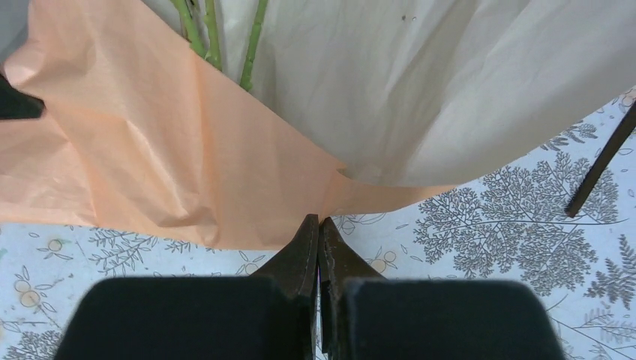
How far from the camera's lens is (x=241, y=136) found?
0.205 metres

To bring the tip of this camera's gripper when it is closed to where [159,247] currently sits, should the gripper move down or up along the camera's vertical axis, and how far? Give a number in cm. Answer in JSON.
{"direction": "down", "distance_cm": 2.6}

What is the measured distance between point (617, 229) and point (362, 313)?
306 mm

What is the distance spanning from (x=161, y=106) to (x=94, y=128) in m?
0.041

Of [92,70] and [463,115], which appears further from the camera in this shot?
[463,115]

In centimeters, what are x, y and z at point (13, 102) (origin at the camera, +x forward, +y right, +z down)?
(18.0, -17.3, -4.6)

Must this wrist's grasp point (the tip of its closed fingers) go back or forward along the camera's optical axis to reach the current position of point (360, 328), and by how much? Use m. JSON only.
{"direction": "back", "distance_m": 0.118}

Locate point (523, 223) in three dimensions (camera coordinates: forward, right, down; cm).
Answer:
(23.7, 14.9, 2.9)

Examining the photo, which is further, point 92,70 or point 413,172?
point 413,172

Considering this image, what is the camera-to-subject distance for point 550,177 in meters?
0.234

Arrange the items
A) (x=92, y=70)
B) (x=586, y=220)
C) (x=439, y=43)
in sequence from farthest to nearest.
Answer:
1. (x=586, y=220)
2. (x=439, y=43)
3. (x=92, y=70)

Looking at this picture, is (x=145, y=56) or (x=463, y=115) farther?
(x=463, y=115)

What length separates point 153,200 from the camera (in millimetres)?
197

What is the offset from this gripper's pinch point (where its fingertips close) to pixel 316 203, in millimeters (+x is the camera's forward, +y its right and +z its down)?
(69, -3, -5)

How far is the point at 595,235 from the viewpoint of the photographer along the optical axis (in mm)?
242

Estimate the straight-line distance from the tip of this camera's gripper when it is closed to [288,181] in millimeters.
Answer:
70

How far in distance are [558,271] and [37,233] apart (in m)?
0.373

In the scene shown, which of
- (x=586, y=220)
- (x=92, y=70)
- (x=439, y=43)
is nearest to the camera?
(x=92, y=70)

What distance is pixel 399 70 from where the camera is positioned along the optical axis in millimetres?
217

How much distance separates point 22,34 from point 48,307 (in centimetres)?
17.8

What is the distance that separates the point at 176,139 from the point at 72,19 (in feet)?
0.262

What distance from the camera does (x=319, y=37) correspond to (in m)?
0.211

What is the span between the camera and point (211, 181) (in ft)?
0.673

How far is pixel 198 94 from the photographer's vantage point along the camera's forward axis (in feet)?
0.652

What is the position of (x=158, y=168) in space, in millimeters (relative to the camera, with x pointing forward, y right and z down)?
(190, -96, -9)

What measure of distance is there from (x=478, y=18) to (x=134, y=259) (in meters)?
0.285

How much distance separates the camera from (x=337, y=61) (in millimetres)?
214
